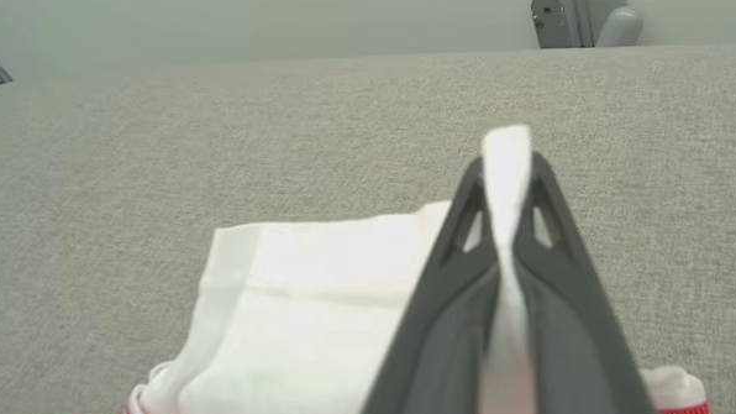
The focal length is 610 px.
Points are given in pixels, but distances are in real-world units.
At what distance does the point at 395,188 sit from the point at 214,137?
0.461ft

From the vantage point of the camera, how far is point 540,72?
1.057 feet

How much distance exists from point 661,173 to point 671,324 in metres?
0.070

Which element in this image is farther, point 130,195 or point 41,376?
point 130,195

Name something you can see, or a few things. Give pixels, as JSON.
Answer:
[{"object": "white sleeve", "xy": [289, 349]}]

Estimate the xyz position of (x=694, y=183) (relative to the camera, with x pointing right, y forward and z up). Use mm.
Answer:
(127, 222, 8)

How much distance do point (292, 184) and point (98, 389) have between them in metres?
0.112

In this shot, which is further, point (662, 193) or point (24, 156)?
point (24, 156)

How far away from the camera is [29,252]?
352 mm

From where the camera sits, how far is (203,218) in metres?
0.317

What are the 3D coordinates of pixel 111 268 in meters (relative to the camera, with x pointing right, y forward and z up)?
(-0.116, 0.315, -0.027)

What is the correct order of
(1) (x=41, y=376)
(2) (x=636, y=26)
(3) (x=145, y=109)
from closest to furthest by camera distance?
(1) (x=41, y=376) → (3) (x=145, y=109) → (2) (x=636, y=26)

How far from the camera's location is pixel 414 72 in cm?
36.6

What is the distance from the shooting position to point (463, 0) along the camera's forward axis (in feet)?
2.181

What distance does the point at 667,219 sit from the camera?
0.703ft

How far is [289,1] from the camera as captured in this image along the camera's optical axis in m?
0.772

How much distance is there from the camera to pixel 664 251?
8.10 inches

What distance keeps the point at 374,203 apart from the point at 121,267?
12.4 cm
